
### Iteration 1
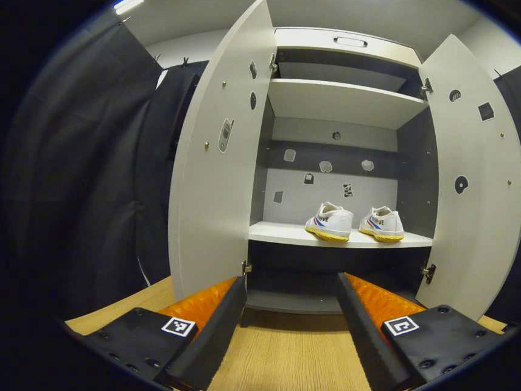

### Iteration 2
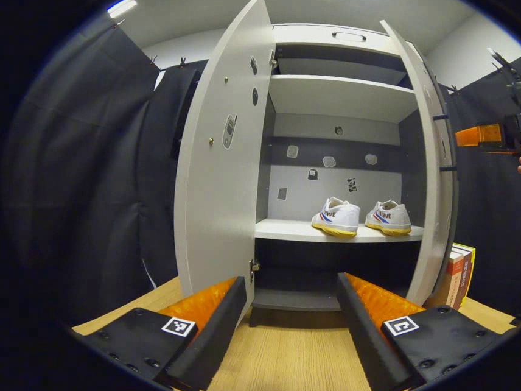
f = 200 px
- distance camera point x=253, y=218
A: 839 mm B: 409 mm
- B
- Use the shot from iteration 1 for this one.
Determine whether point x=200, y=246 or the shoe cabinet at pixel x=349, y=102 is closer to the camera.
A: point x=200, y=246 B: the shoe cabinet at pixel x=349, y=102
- A
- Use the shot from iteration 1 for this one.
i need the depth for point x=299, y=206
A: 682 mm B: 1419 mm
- A
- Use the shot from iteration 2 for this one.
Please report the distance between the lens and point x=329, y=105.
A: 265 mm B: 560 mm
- B
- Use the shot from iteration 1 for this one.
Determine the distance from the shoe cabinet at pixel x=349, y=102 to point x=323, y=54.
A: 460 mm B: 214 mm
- B
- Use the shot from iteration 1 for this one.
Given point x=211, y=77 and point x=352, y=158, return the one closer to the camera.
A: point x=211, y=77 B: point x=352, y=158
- A
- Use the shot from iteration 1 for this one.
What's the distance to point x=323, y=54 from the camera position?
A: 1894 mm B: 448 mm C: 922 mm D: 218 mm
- B
